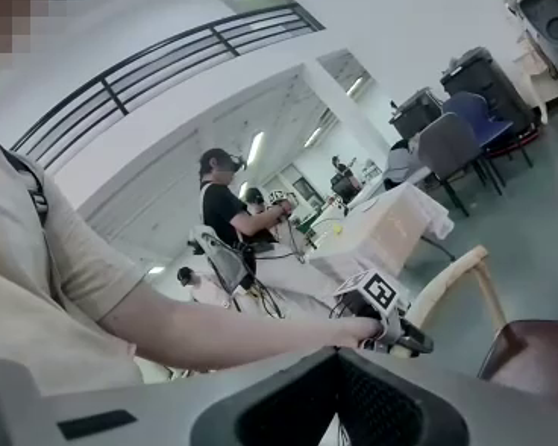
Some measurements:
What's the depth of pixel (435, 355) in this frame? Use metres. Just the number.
0.833
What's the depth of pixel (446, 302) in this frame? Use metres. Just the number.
1.024
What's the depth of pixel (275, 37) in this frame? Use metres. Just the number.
2.942
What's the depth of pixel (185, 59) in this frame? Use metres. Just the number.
2.535
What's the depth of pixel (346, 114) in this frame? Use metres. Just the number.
2.828
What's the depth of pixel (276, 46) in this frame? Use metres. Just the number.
2.686
